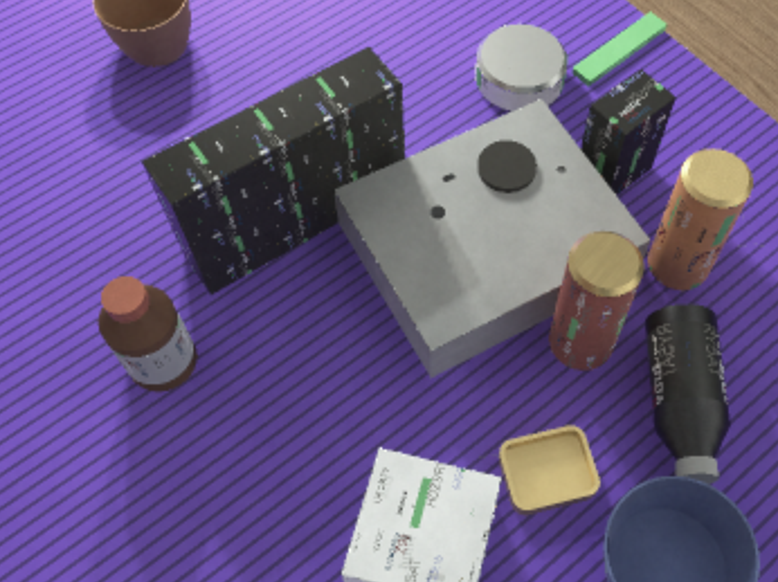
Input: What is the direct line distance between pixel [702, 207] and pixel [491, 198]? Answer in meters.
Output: 0.176 meters.
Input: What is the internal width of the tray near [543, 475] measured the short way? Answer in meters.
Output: 0.048 meters.
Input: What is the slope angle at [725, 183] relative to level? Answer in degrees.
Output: 0 deg.
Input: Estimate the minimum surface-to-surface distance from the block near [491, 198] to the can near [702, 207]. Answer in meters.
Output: 0.008 meters.
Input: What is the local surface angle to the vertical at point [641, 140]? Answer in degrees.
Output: 0 deg.
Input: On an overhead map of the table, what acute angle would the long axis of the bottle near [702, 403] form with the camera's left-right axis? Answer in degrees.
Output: 87 deg.
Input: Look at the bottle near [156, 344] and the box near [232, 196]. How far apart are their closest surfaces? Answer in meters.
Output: 0.039 meters.
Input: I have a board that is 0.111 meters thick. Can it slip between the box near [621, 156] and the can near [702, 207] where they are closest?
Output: No.
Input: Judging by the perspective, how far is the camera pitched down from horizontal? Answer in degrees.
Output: 61 deg.
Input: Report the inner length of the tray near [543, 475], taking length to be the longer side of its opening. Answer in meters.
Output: 0.060 meters.
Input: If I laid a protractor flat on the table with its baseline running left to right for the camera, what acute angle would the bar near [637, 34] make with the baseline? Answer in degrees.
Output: 40 deg.
